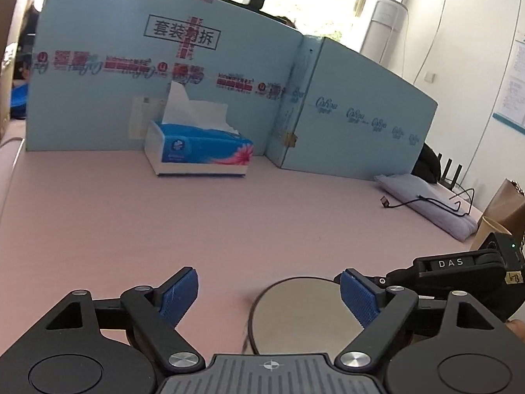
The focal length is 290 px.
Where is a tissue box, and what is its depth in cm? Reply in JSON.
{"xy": [182, 149], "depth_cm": 40.0}
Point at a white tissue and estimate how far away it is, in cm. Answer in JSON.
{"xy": [182, 111], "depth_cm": 42.5}
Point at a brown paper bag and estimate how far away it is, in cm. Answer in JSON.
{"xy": [515, 209], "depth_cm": 53.9}
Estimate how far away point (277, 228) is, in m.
0.383
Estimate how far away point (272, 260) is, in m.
0.319
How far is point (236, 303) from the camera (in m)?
0.246
